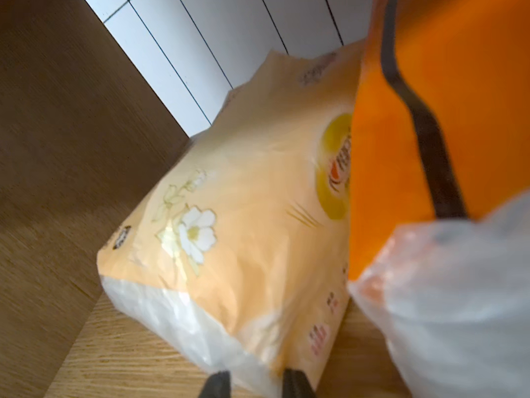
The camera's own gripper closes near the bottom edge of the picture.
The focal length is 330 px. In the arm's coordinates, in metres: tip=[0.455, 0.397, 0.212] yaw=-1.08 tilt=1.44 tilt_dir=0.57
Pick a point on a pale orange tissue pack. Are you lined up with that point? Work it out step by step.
Pale orange tissue pack: pixel (224, 262)
Where the gripper would land, going straight down: (260, 389)
Gap right in the picture ≈ 0.002 m
Gap up in the picture ≈ 0.026 m
Picture right, in the arm's axes = (cos(yaw), sin(yaw)) = (cos(-1.08), sin(-1.08)) = (0.471, -0.882)
Picture up, in the arm's axes = (-sin(yaw), cos(yaw)) = (0.882, 0.471)
Move = gap right · picture right + gap up · picture up = 0.002 · (0.471, -0.882) + 0.026 · (0.882, 0.471) = (0.024, 0.010) m
Target = tip + move = (0.455, 0.397) + (0.024, 0.010) = (0.479, 0.407) m
Distance to move = √(0.024² + 0.010²) = 0.026 m
Lined up (within 0.02 m)? 0.026 ≥ 0.02, so no
